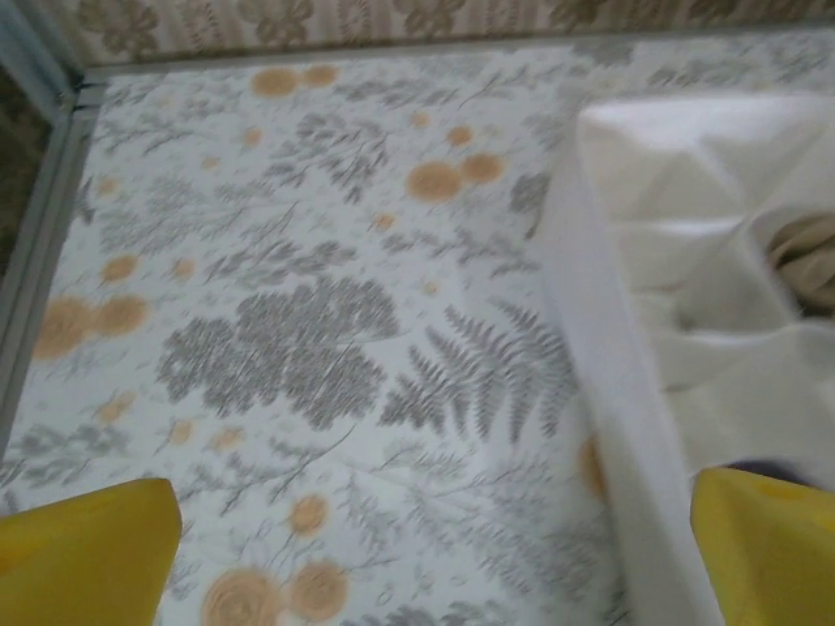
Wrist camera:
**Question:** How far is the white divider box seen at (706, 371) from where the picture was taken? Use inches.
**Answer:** 10.4

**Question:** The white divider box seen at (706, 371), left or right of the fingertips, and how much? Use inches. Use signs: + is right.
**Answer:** 5.8

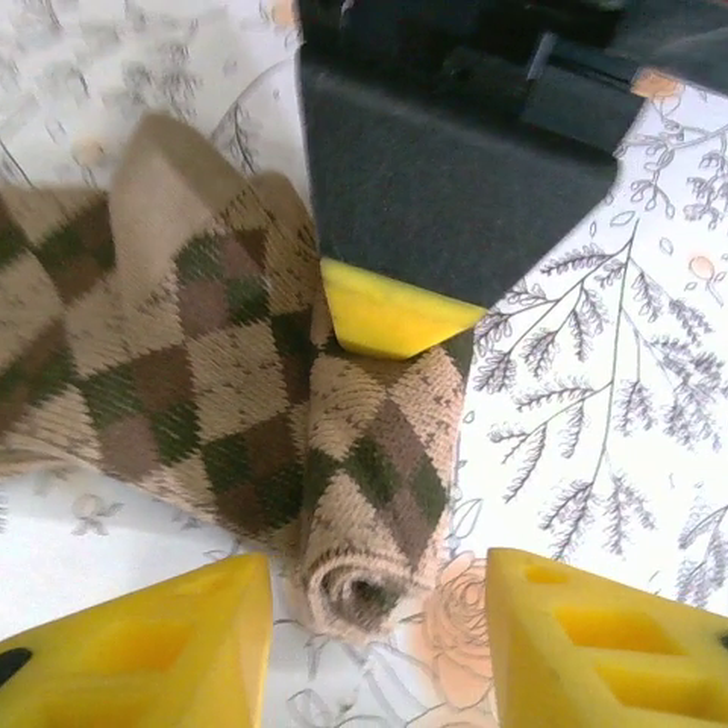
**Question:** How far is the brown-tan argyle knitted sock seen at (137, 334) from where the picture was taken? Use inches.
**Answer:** 5.3

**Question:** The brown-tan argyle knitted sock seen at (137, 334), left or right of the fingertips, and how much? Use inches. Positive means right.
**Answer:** -2.1

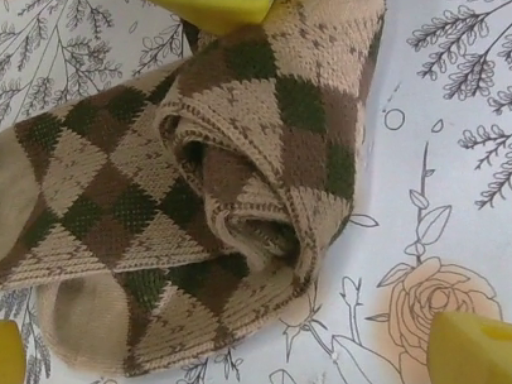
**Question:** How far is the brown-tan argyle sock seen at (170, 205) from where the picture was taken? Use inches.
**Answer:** 5.8

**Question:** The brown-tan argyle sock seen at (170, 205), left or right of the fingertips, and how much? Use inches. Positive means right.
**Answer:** -0.6

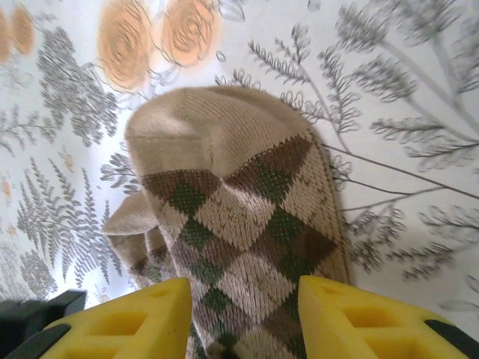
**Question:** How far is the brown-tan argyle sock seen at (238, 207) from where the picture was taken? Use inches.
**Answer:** 4.3

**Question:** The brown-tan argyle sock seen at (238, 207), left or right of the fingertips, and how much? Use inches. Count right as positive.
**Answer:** -0.1

